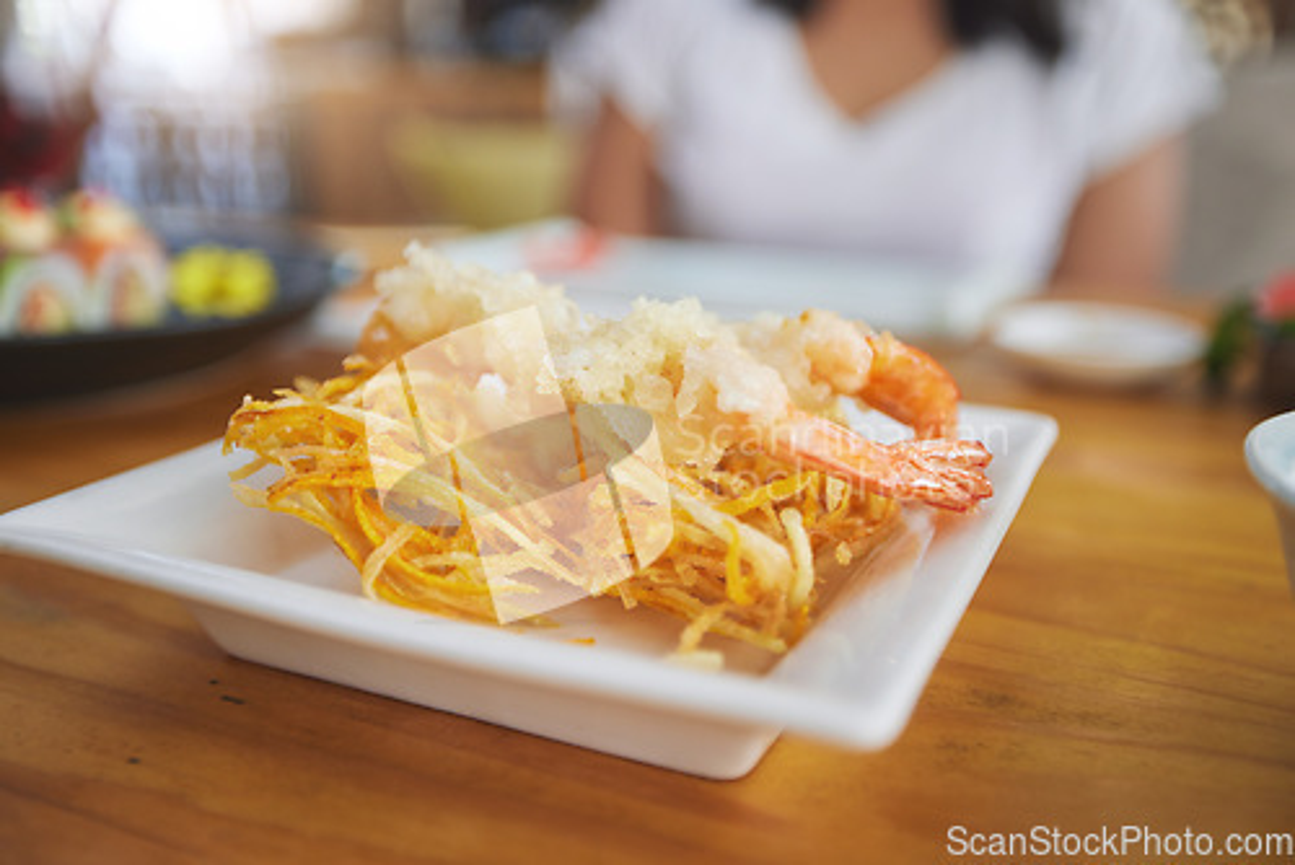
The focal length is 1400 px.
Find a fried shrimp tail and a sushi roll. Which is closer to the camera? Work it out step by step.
Fried shrimp tail: at (889, 462), depth ≈ 24.4 cm
Sushi roll: at (115, 262), depth ≈ 42.3 cm
Depths: 24.4 < 42.3
Closer to the camera: fried shrimp tail
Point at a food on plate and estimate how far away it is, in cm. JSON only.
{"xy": [630, 428], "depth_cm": 24.6}
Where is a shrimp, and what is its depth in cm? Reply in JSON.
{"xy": [721, 376], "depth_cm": 23.9}
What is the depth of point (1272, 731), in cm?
23.7
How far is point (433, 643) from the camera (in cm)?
20.1
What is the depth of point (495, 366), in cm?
26.6
